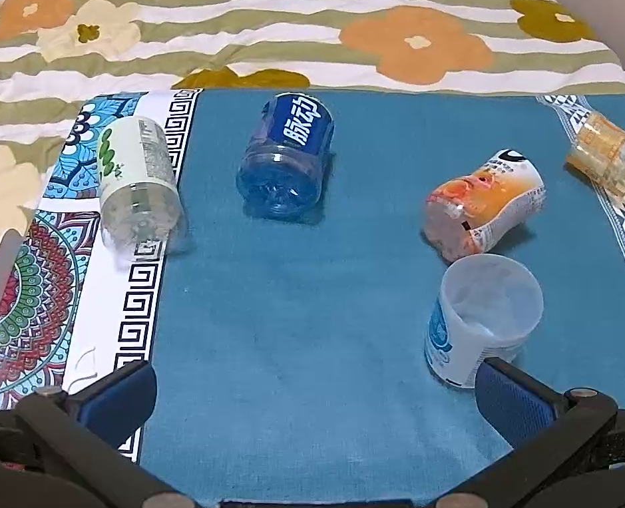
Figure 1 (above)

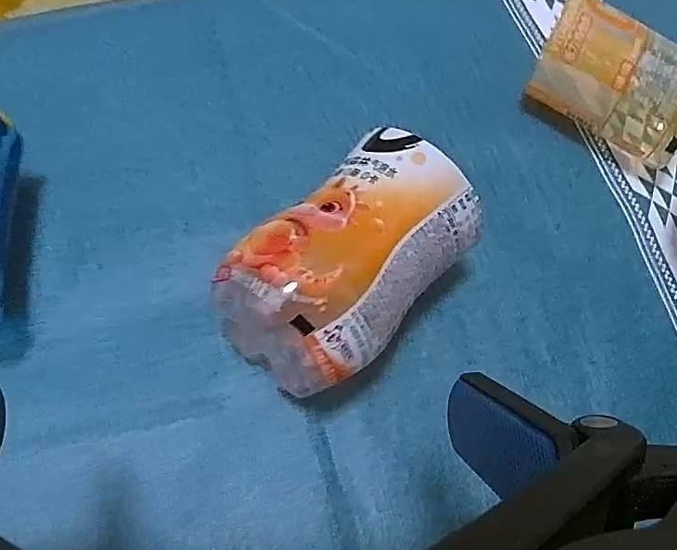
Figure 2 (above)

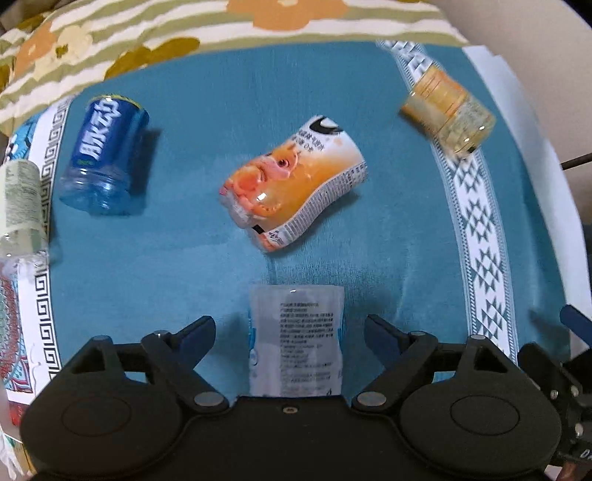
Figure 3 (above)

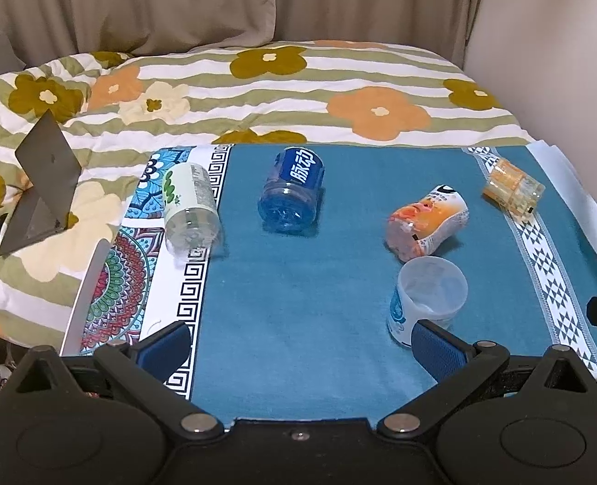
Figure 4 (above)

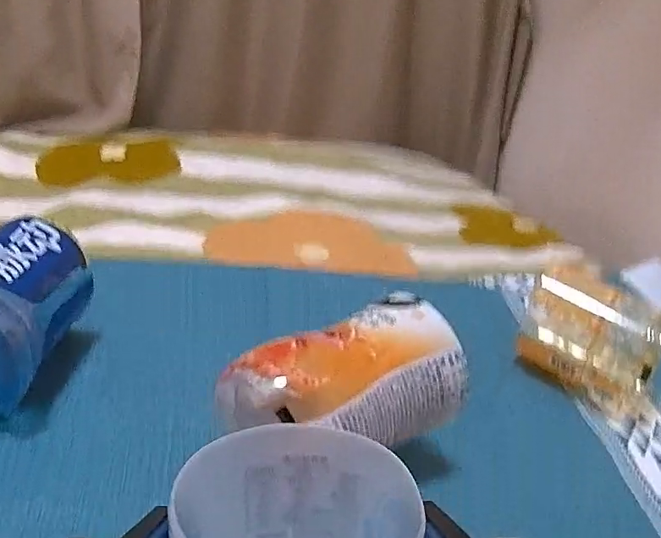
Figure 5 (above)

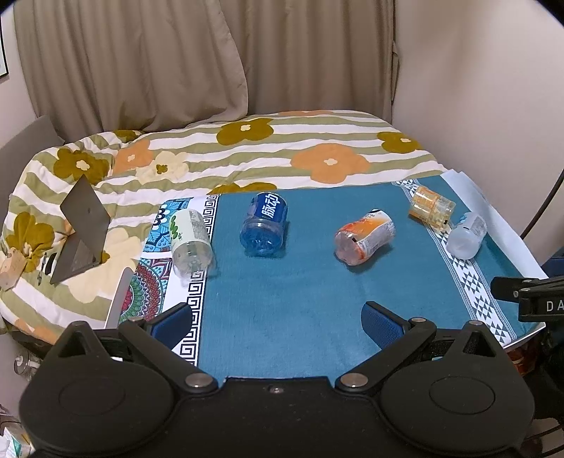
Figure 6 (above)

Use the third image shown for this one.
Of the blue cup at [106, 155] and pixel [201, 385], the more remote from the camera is the blue cup at [106, 155].
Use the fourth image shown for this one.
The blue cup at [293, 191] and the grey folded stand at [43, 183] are 59.3 centimetres apart.
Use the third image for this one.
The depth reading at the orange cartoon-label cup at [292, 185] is 15.4 centimetres.
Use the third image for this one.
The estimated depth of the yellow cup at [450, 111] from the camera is 18.4 centimetres.
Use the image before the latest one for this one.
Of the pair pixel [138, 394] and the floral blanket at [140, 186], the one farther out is the floral blanket at [140, 186].
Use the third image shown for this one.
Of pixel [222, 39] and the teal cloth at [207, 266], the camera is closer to the teal cloth at [207, 266].
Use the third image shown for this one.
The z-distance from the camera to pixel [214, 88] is 22.1 centimetres.
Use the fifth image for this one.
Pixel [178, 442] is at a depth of 24.6 centimetres.
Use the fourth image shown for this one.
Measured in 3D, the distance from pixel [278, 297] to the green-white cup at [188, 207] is 13.1 centimetres.
